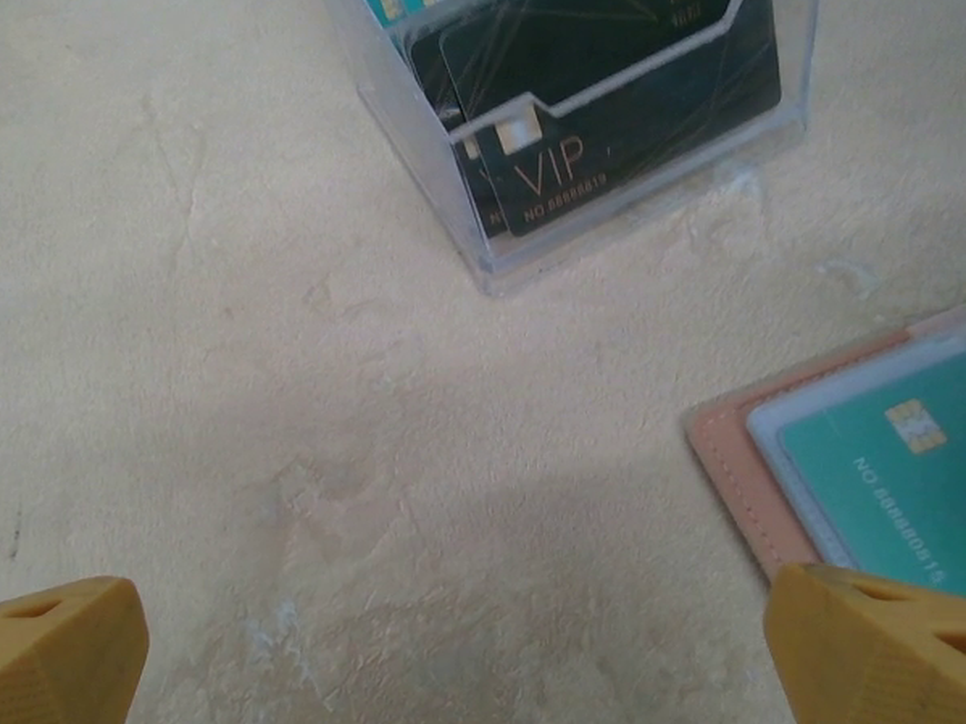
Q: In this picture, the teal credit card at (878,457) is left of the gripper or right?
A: I'm going with right.
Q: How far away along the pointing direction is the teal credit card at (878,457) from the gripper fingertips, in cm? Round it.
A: The teal credit card at (878,457): 5 centimetres.
